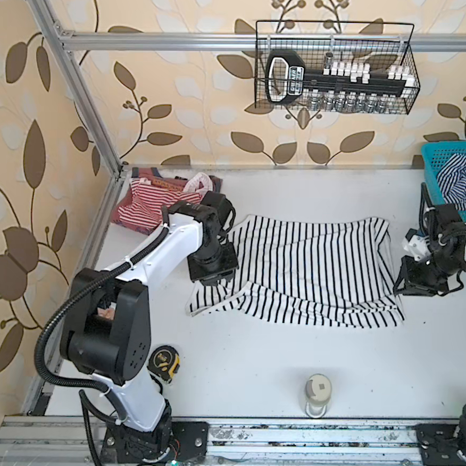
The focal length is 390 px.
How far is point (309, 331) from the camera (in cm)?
90.8
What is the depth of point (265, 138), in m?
1.180
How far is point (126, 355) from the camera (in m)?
0.467
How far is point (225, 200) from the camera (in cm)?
78.1
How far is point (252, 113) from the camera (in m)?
1.106
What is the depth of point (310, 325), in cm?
90.9
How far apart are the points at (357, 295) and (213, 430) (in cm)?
43.3
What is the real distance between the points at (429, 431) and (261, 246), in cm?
55.2
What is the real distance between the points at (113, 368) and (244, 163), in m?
0.854
